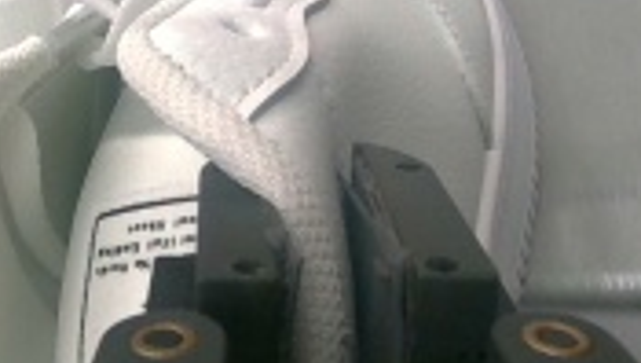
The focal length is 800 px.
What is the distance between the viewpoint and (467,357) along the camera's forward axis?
7.7 cm

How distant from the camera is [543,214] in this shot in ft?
0.626

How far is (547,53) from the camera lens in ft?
0.711

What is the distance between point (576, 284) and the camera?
177 mm

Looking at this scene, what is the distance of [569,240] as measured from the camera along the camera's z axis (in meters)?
0.184

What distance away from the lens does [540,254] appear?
186mm
